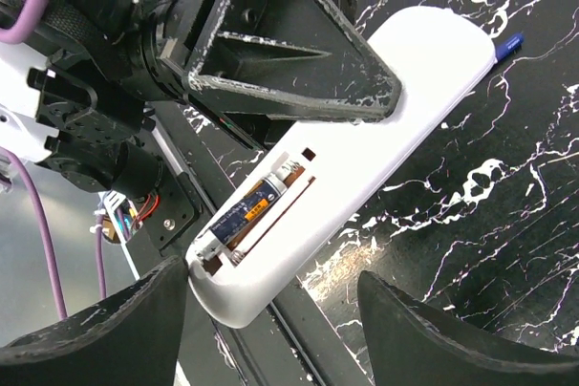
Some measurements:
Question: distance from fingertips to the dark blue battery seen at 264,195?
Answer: 3 centimeters.

